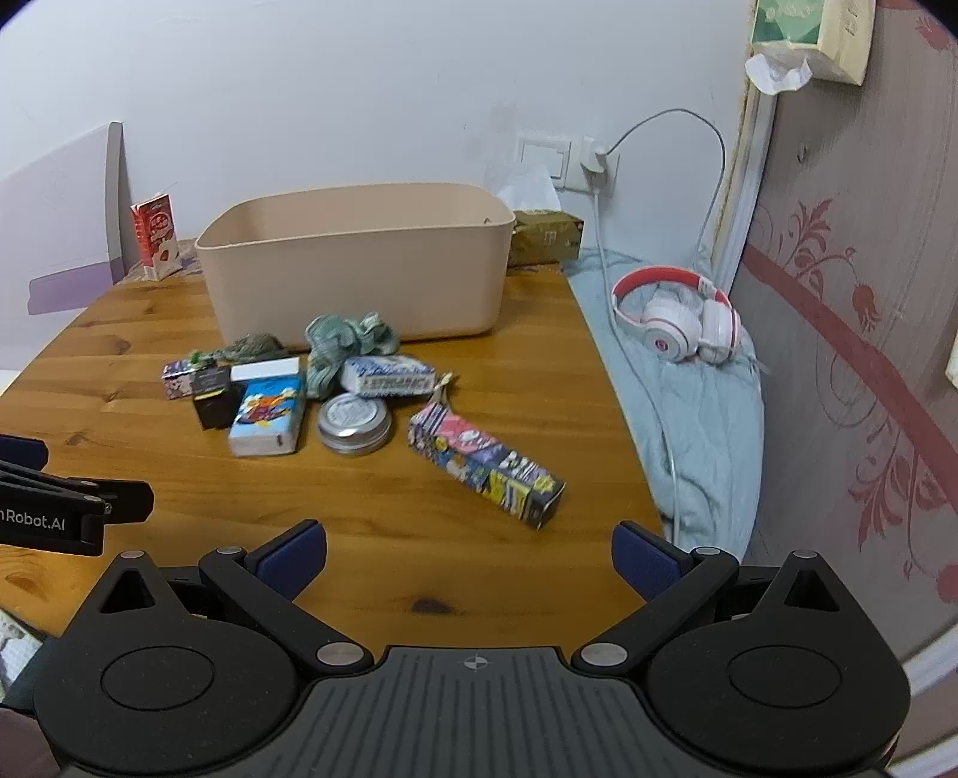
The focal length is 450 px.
- Does the left side of the frame lie nearer to the blue tissue pack than the right side does?
- yes
- Which way should the camera pan to push the blue tissue pack out of the frame as quickly as possible: right or left?
- right
- Which of the wall socket or the blue tissue pack would a ball rolled straight from the camera at constant speed take longer to hit, if aimed at each in turn?
- the wall socket
